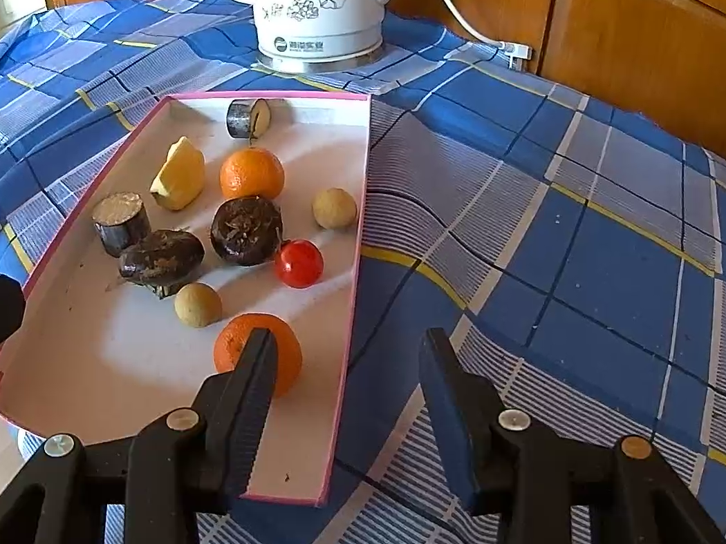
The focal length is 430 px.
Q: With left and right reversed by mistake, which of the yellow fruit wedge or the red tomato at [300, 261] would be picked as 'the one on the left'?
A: the red tomato
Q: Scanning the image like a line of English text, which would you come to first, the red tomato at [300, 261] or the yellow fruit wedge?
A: the yellow fruit wedge
